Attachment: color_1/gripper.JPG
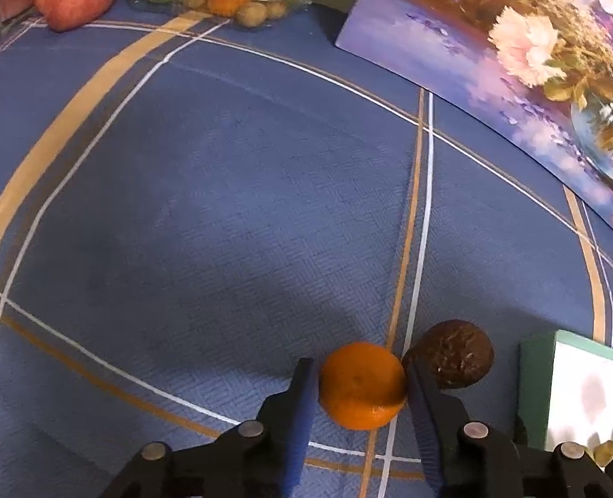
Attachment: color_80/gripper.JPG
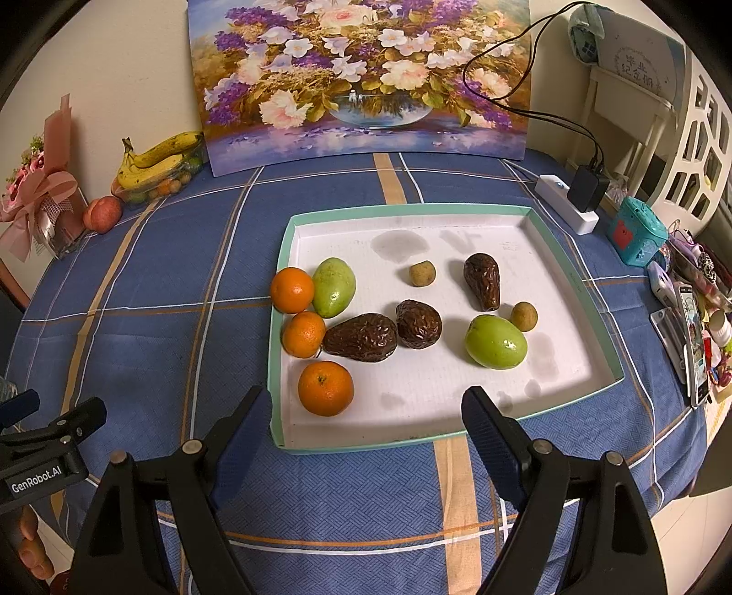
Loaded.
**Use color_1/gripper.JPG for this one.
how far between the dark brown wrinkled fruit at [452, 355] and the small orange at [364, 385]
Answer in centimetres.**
approx. 4.7 cm

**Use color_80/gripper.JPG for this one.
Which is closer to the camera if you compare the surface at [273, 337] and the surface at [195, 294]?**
the surface at [273, 337]

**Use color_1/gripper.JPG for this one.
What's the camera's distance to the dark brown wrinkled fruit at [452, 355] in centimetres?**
approx. 12.7 cm

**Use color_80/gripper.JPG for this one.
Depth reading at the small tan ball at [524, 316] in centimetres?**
approx. 21.0 cm

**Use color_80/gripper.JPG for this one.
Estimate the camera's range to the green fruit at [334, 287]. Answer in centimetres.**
approx. 21.6 cm

